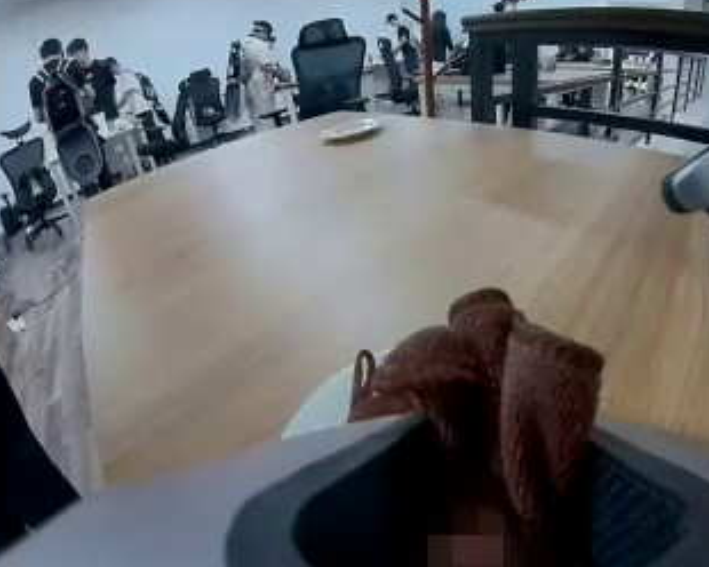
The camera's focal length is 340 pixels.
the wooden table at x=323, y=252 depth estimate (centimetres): 35
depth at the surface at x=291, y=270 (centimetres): 34
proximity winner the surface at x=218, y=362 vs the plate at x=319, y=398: plate at x=319, y=398
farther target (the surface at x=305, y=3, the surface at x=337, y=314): surface at x=305, y=3
